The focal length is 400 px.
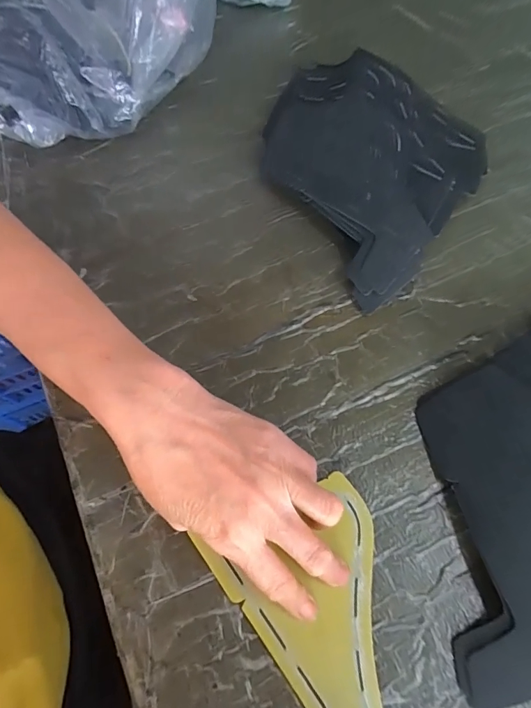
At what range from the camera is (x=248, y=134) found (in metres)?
0.417

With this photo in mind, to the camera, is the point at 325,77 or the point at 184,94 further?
the point at 184,94

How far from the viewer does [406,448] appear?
0.286 meters

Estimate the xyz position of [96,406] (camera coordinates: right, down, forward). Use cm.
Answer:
(-8.7, 2.7, 20.9)

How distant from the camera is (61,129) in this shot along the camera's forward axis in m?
0.403

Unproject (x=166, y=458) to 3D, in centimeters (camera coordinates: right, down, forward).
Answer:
(-5.0, 5.3, 20.3)

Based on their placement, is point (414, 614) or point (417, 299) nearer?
point (414, 614)

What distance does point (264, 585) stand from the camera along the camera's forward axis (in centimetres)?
21.0

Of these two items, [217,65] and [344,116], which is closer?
[344,116]

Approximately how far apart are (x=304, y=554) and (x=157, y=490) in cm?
8.2

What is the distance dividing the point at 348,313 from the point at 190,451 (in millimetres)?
185

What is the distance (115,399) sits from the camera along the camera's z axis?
20.6cm

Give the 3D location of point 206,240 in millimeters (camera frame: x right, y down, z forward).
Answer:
(-53, -102, 361)

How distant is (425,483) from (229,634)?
156 mm

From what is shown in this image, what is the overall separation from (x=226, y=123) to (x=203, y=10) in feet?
0.409

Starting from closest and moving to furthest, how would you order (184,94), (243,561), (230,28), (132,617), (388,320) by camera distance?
1. (243,561)
2. (132,617)
3. (388,320)
4. (184,94)
5. (230,28)

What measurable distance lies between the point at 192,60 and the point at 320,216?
0.812ft

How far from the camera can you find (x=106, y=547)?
0.837 ft

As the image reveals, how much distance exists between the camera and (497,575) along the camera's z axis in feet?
0.792

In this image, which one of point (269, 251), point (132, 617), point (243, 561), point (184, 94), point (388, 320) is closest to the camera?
point (243, 561)

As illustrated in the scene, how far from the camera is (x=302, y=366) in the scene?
0.313 meters

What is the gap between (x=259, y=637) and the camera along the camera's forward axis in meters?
0.237

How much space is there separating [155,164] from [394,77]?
0.806ft
